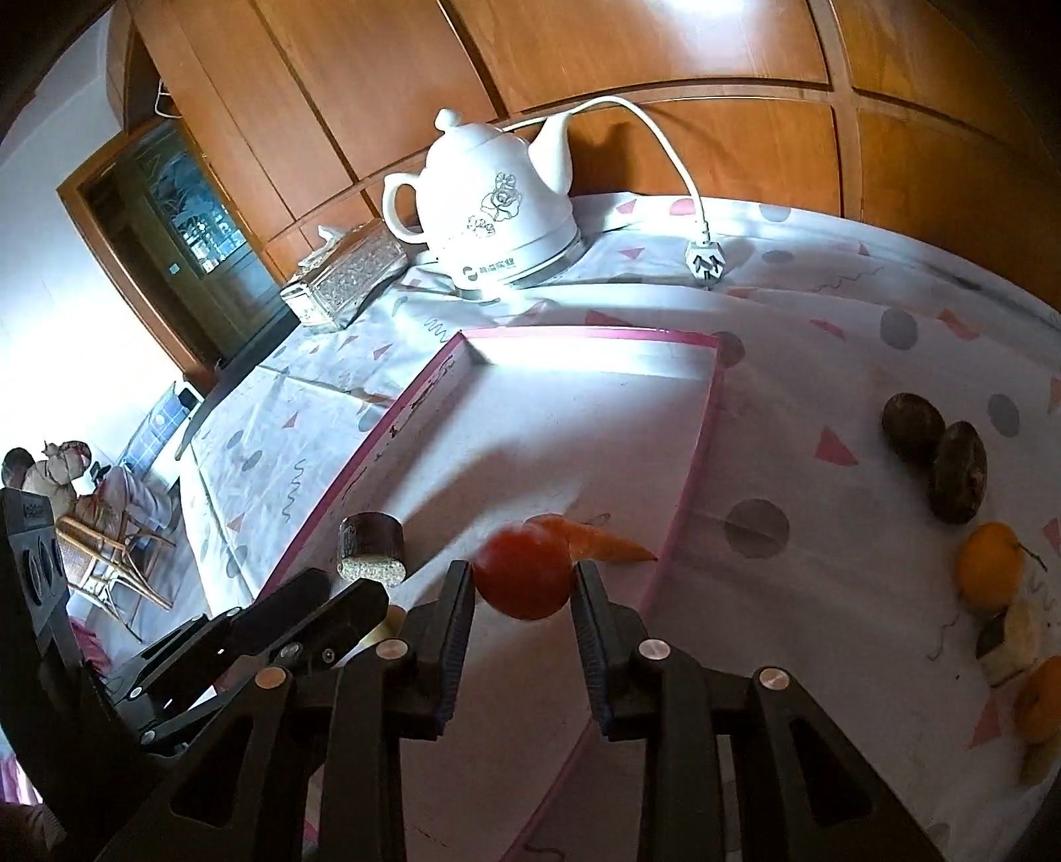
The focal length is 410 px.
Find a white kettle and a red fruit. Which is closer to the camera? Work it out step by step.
White kettle: pixel (491, 195), depth ≈ 29.9 cm
Red fruit: pixel (521, 569), depth ≈ 11.2 cm
Comparison: 11.2 < 29.9
Answer: red fruit
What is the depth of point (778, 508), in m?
0.155
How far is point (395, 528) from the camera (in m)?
0.198
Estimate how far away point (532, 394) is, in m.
0.255
